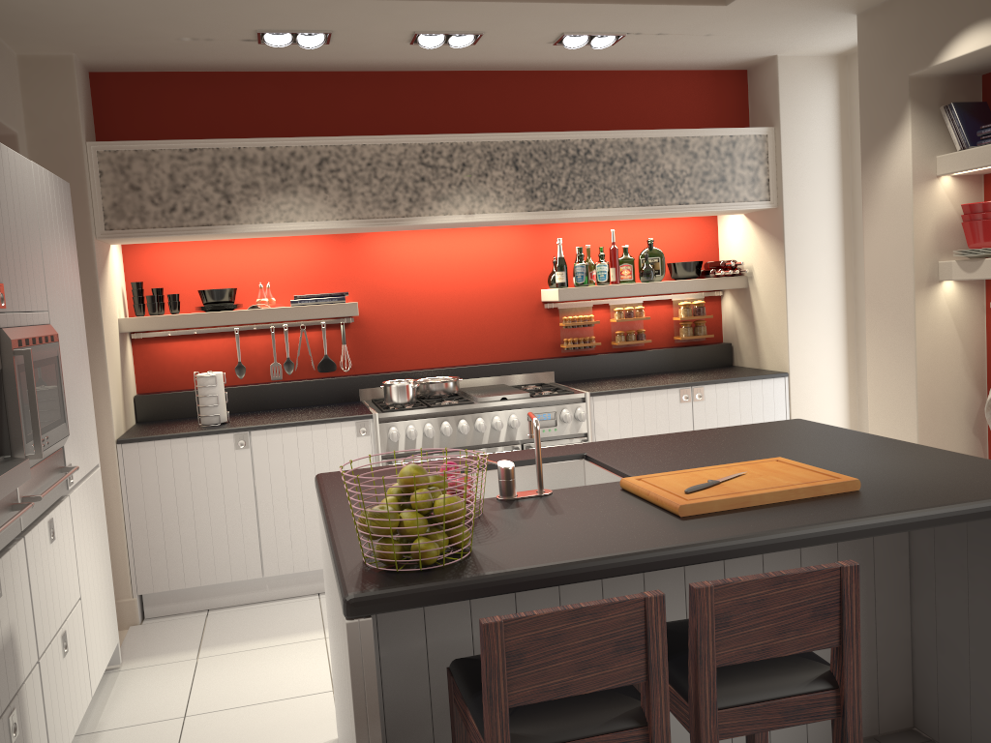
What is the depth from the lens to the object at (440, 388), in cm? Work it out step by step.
Opposite edges: (417, 387), (459, 385)
Real span parallel to the image plane ~ 26.7 cm
Apparent span = sqrt((459 - 417)**2 + (387 - 385)**2) = 42 px
Focal length ~ 860 px
Distance = focal length * real span / apparent span = 860 * 26.7 / 42 = 546.7 cm
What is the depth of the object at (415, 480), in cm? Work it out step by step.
Opposite edges: (397, 478), (429, 478)
Real span parallel to the image plane ~ 7.8 cm
Apparent span = 429 - 397 = 32 px
Distance = focal length * real span / apparent span = 860 * 7.8 / 32 = 209.6 cm
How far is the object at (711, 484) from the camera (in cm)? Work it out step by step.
Opposite edges: (684, 492), (743, 472)
Real span parallel to the image plane ~ 17.9 cm
Apparent span = sqrt((743 - 684)**2 + (492 - 472)**2) = 62 px
Distance = focal length * real span / apparent span = 860 * 17.9 / 62 = 248.3 cm
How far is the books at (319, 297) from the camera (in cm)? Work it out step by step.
Opposite edges: (291, 300), (346, 297)
Real span parallel to the image plane ~ 34.6 cm
Apparent span = sqrt((346 - 291)**2 + (300 - 297)**2) = 55 px
Distance = focal length * real span / apparent span = 860 * 34.6 / 55 = 541.0 cm
